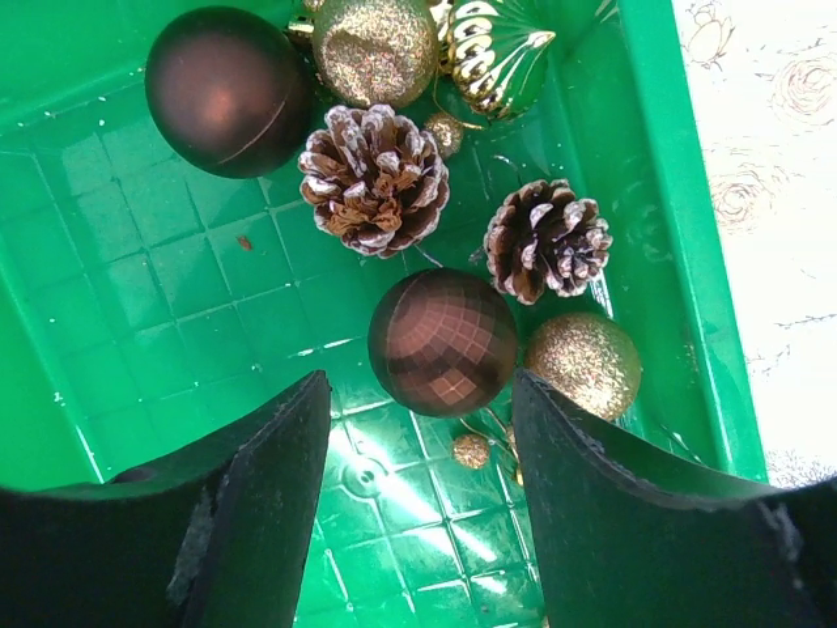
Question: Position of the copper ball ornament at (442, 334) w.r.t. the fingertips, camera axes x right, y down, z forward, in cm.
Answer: [0.7, -1.5, -0.5]

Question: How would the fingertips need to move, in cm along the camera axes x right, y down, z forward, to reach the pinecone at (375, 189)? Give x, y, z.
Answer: [-1.2, -5.6, -0.4]

